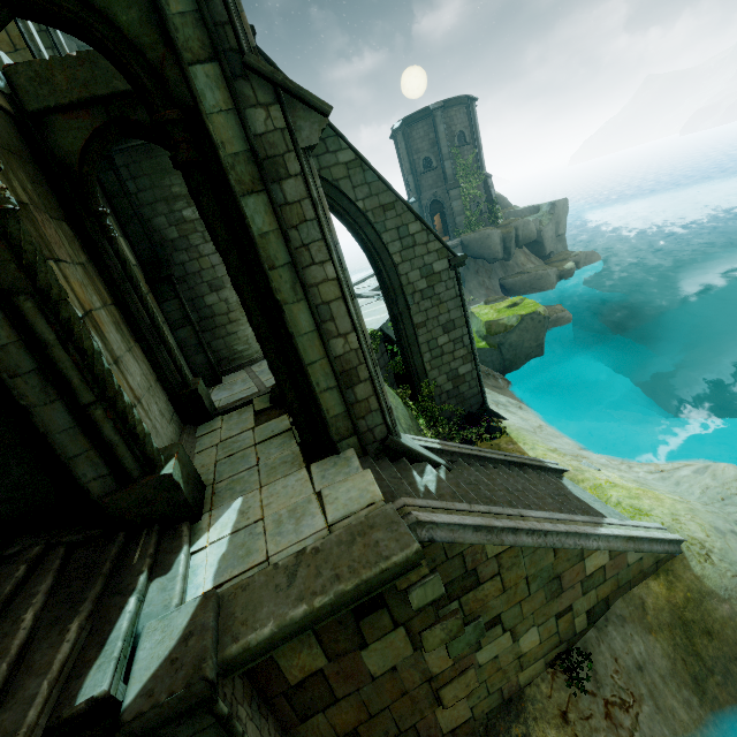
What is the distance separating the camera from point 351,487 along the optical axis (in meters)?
5.24

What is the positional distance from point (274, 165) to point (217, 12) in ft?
5.47

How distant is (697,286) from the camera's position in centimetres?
3494

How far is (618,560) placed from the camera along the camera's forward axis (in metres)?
6.05

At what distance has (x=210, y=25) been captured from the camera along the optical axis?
14.0ft

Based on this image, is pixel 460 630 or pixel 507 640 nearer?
pixel 460 630

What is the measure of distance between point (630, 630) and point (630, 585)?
680 millimetres

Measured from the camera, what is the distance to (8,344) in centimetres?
440

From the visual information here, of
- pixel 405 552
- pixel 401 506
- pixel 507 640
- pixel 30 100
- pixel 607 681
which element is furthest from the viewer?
pixel 30 100

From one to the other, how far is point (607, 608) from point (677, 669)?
46.2 inches

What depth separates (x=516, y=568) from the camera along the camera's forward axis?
5.23m

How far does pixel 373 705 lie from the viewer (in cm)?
494

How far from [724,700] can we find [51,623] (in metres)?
9.46

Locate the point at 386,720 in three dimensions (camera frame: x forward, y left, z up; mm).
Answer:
(5105, -247, -4874)

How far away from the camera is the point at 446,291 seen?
10664 millimetres

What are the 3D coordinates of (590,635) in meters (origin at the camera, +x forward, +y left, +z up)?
(6.26, -3.76, -4.53)

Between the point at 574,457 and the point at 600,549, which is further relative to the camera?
the point at 574,457

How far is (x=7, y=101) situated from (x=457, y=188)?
27794mm

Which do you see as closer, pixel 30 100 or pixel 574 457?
pixel 30 100

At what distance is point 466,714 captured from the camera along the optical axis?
5.70 m

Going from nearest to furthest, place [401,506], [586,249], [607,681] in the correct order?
1. [401,506]
2. [607,681]
3. [586,249]

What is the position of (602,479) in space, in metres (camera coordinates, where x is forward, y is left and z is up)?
(8.83, -5.61, -2.66)

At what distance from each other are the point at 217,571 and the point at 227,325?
9.95m
